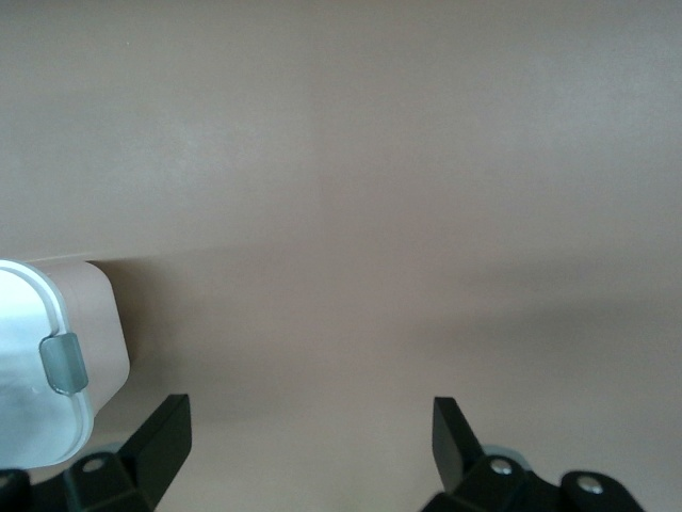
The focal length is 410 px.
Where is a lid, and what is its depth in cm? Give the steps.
Pixel: (46, 411)
Edge pixels: (46, 276), (46, 464)
Apparent size = 464 - 276 = 188 px
True size: about 21.0 cm
Distance from the camera = focal length * true size / apparent size = 410 * 21.0 / 188 = 45.8 cm
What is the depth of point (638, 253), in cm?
54.7
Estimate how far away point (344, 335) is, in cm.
57.9
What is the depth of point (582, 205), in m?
0.54
